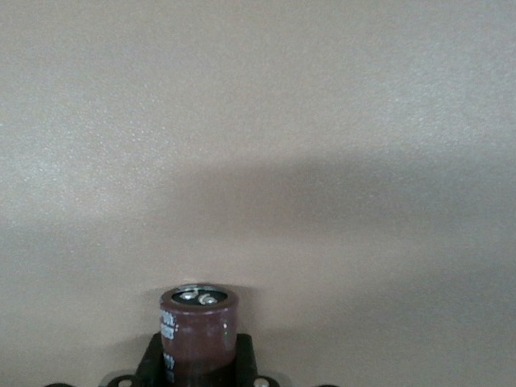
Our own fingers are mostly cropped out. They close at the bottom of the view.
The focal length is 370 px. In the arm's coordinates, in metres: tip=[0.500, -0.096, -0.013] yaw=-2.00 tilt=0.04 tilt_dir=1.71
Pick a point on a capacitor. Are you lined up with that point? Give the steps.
Capacitor: pixel (198, 313)
Spot straight below the gripper: (201, 368)
Offset right in the picture ~ 0.004 m
Offset up in the picture ~ 0.037 m
Picture right, in the arm's axes = (cos(yaw), sin(yaw)) = (cos(-2.00), sin(-2.00)) = (-0.416, -0.909)
Picture up, in the arm's axes = (-sin(yaw), cos(yaw)) = (0.909, -0.416)
Move = offset right * picture right + offset up * picture up = 0.004 * (-0.416, -0.909) + 0.037 * (0.909, -0.416) = (0.032, -0.019) m
New position = tip + move = (0.500, -0.096) + (0.032, -0.019) = (0.532, -0.115) m
Length of the move = sqrt(0.032**2 + (-0.019)**2) = 0.037 m
Lined up (within 0.02 m)? 0.037 >= 0.02, so no
